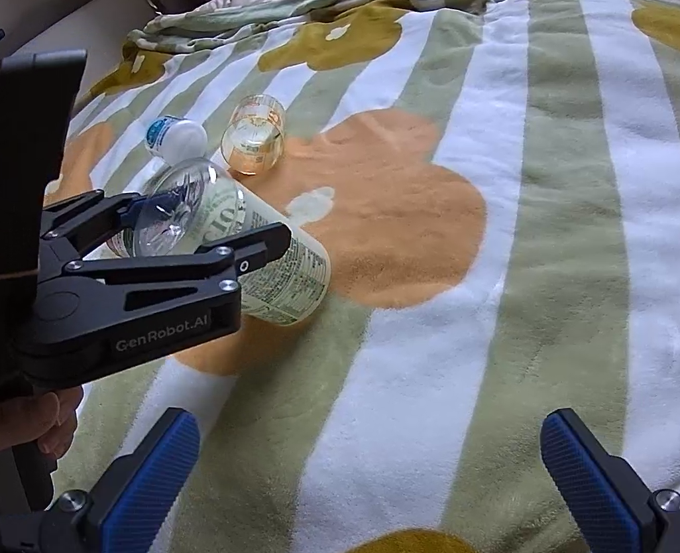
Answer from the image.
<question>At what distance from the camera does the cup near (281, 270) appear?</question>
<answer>22 centimetres</answer>
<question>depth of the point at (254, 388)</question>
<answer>23 centimetres</answer>
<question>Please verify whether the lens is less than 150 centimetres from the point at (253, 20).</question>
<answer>yes</answer>
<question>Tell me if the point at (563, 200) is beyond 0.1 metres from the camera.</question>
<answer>yes</answer>
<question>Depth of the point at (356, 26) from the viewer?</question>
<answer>55 centimetres</answer>
